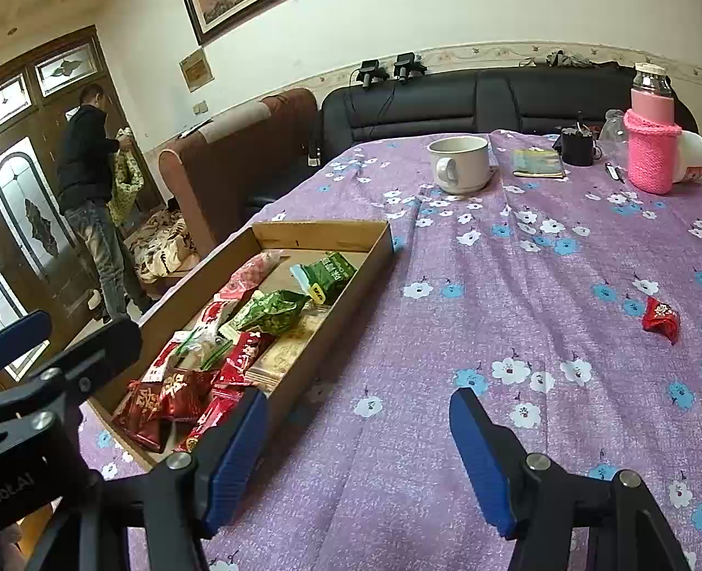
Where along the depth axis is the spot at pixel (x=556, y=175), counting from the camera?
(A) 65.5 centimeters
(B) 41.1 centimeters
B
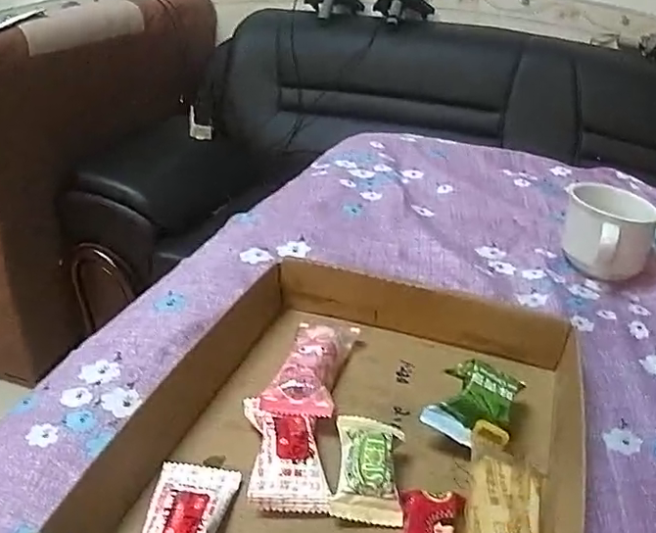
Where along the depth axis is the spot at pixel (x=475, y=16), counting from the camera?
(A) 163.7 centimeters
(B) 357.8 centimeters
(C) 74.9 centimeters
A
